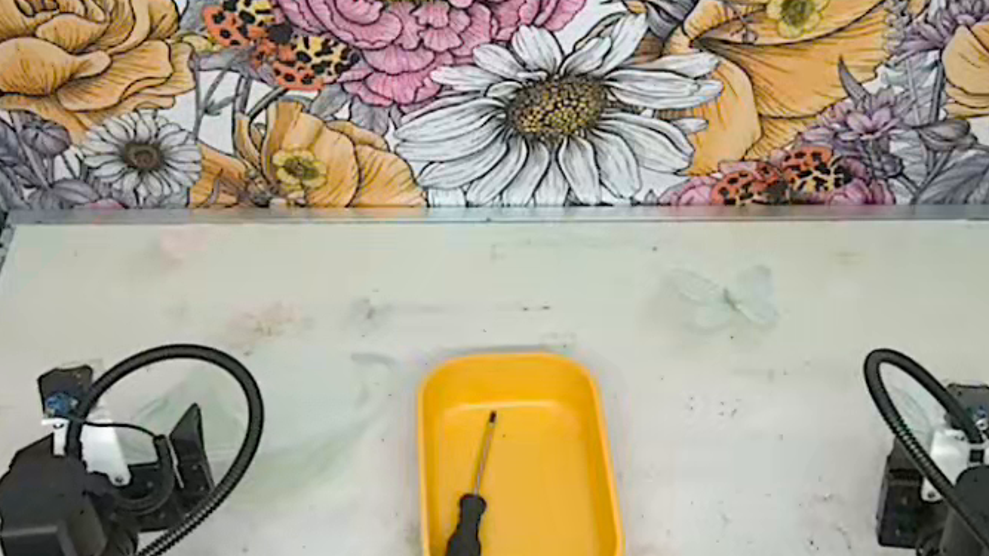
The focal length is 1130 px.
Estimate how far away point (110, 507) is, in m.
0.794
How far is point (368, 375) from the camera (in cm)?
111.5
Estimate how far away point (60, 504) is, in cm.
69.4
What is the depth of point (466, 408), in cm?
107.1
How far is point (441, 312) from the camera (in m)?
1.150
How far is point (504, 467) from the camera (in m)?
1.052
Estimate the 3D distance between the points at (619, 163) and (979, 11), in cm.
38.3
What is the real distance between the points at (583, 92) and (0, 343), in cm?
64.2
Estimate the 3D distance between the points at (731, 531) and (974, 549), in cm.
27.3
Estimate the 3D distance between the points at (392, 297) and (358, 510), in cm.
25.4
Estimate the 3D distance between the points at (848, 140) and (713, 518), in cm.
46.7
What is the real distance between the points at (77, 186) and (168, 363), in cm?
57.3
